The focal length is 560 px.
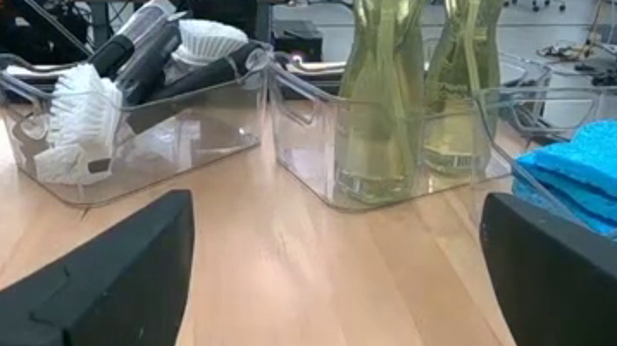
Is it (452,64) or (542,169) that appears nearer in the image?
(542,169)

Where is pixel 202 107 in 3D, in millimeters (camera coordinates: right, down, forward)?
(-105, -65, 547)

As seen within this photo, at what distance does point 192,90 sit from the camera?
1.803 ft

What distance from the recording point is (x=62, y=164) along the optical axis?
1.536 feet

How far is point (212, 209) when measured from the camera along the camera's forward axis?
50.7 centimetres

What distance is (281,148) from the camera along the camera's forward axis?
584mm

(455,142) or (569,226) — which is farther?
(455,142)

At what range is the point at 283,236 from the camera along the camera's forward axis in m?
0.471

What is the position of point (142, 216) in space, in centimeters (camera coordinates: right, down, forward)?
(-2.7, 0.7, 9.1)

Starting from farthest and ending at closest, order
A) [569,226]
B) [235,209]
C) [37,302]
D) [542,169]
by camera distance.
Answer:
[235,209] > [542,169] > [569,226] > [37,302]

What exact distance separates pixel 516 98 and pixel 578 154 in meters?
0.164

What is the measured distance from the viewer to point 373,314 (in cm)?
39.0

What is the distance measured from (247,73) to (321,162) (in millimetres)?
131

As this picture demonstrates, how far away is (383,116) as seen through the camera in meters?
0.485

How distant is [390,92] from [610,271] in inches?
16.43

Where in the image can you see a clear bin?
(423, 150)

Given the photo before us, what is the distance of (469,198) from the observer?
54.5 centimetres

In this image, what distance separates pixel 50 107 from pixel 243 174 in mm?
195
